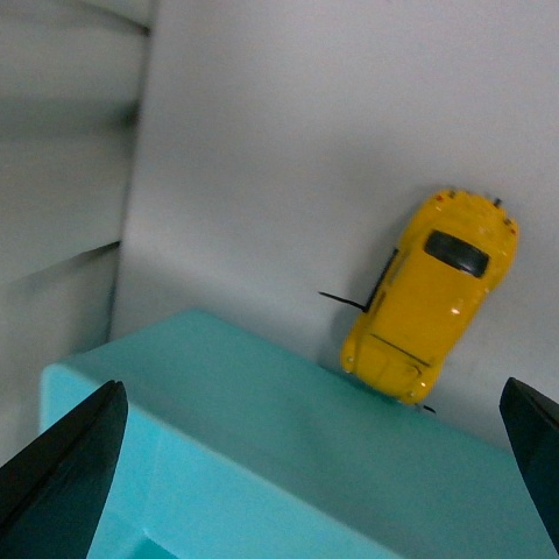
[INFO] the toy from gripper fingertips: 10.6 centimeters.
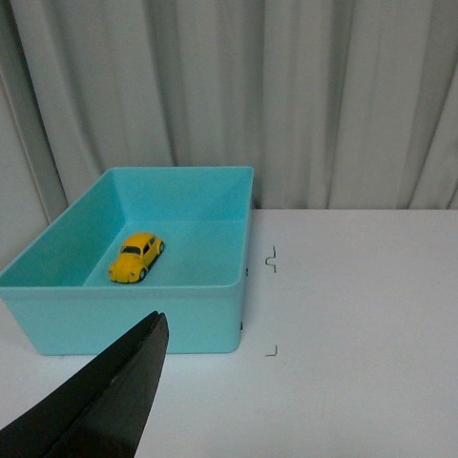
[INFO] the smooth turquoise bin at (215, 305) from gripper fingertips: 27.1 centimeters.
